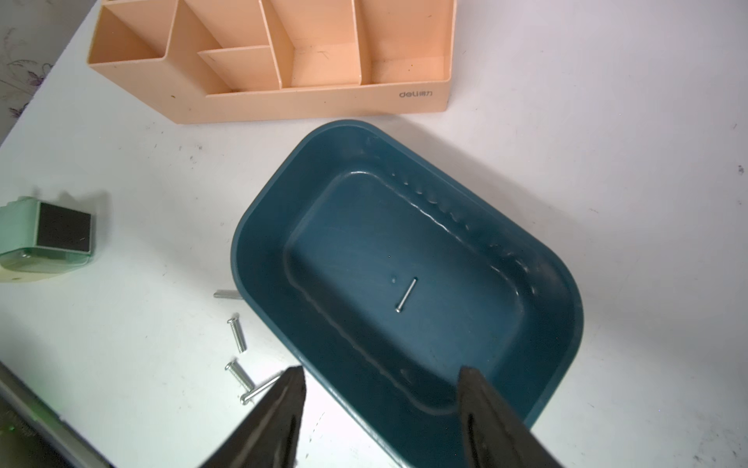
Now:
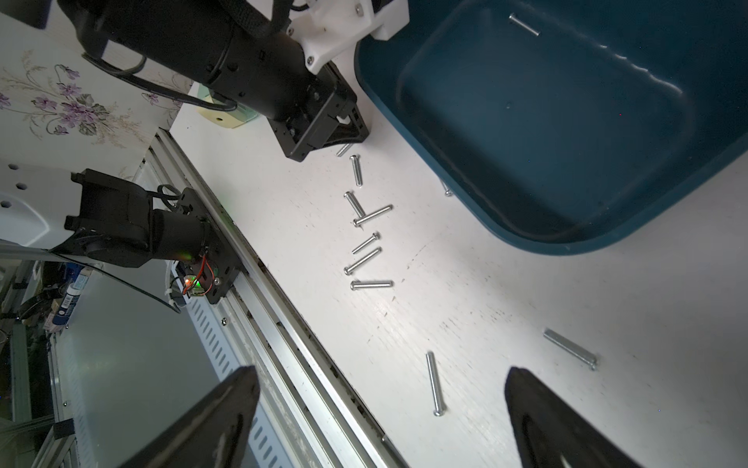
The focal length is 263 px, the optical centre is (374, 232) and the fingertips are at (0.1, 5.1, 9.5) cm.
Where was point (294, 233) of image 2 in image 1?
[162, 422]
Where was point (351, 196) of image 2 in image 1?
[235, 366]
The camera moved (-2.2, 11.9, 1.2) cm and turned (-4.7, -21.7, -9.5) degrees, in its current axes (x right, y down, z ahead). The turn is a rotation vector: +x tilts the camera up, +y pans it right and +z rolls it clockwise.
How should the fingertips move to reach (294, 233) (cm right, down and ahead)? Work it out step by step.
Match in image 1: (162, 422)
Lens distortion: small, but non-square pixels can throw off triangulation
Estimated depth ≈ 32.0 cm
Right of the camera = (x − centre x) × depth / focal length = (294 − 374) × 32.0 / 263 = -9.7 cm
Down from the camera = (y − centre y) × depth / focal length = (233 − 232) × 32.0 / 263 = 0.1 cm
Offset = (right, down, depth) − fingertips = (-9.7, 0.1, 32.0) − (0.1, 5.1, 9.5) = (-9.8, -5.0, 22.5) cm
Between the fingers? no
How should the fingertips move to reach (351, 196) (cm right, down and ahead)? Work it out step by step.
Match in image 1: (235, 366)
Lens distortion: small, but non-square pixels can throw off triangulation
Estimated depth ≈ 28.4 cm
Right of the camera ≈ -2.4 cm
Down from the camera ≈ -3.6 cm
Offset = (right, down, depth) − fingertips = (-2.4, -3.6, 28.4) − (0.1, 5.1, 9.5) = (-2.5, -8.7, 18.9) cm
Between the fingers? no
